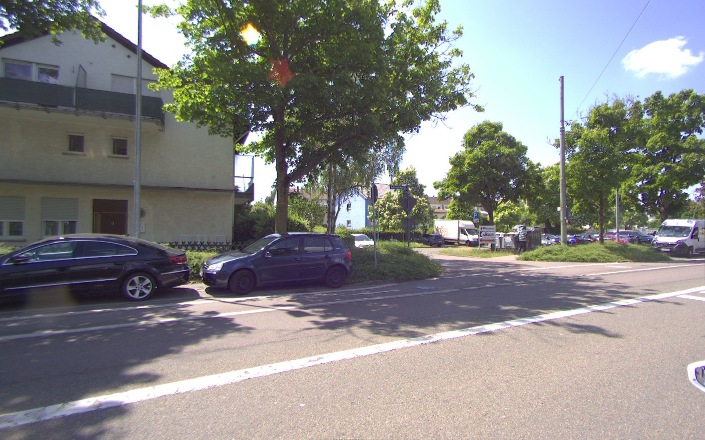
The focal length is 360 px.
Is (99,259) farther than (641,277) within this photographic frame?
No

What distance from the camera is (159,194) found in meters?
16.8

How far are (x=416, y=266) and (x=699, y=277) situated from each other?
854 cm

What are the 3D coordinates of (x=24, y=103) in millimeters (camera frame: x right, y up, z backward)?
(-12703, 4398, -13878)

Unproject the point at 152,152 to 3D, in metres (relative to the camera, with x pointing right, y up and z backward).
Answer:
(-9.37, 3.11, -16.69)

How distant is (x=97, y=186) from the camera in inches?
617

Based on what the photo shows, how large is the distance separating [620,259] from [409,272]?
1349 centimetres

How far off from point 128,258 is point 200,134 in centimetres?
1101

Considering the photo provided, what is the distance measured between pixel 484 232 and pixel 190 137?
2021 cm

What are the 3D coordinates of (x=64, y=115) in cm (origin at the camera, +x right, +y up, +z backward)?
(-1210, 429, -1503)

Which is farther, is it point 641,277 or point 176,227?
point 176,227

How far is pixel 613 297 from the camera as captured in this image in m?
7.59

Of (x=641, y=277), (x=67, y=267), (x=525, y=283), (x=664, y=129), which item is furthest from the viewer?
(x=664, y=129)

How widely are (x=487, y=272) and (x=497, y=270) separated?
68cm

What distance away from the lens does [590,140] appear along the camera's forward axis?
878 inches

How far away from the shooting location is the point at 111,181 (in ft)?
52.3

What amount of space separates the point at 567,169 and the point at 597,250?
8.15 m

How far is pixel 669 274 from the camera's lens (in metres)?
11.9

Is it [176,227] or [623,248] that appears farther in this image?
[623,248]

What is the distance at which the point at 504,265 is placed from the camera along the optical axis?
50.7ft

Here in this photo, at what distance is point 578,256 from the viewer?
2007cm

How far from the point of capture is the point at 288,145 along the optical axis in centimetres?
1482

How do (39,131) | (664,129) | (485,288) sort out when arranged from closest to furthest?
(485,288), (39,131), (664,129)
